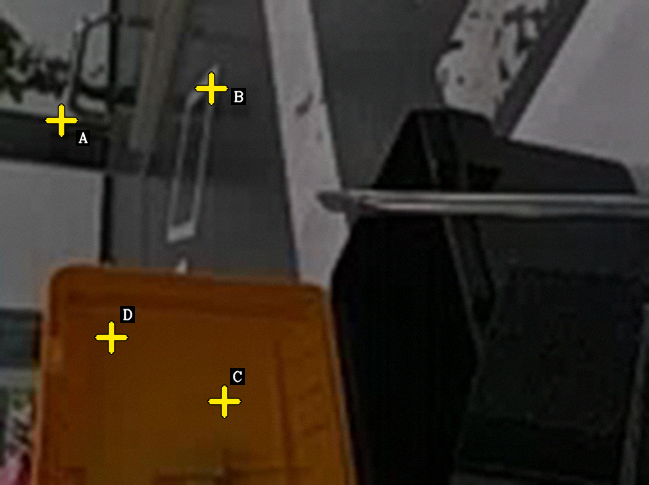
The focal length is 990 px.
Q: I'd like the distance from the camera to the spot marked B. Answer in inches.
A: about 259.0 inches
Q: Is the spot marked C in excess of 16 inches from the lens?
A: yes
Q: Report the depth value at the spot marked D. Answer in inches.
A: about 26.3 inches
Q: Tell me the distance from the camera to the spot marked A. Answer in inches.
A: about 445.3 inches
